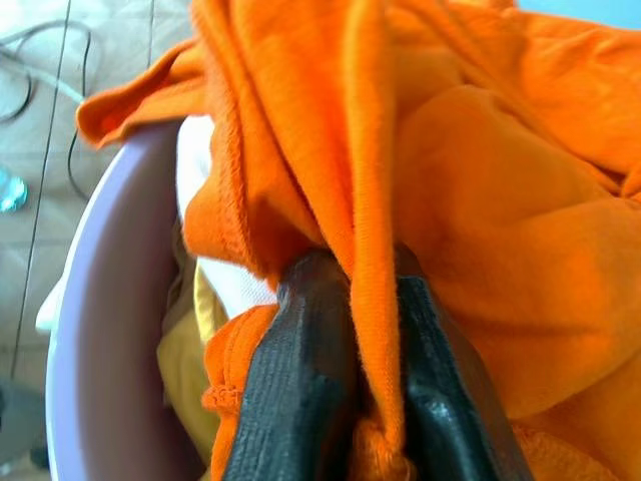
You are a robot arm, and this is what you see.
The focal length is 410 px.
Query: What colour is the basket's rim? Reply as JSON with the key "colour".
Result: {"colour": "light purple"}
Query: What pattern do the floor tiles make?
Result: The floor has a grid of tiles separated by thin dark lines.
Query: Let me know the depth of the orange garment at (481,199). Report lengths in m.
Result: 0.098 m
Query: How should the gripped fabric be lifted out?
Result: Keep a firm grip and lift it slowly so it doesn't drag out the other items in the basket.
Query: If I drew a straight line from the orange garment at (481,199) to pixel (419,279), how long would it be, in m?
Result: 0.040 m
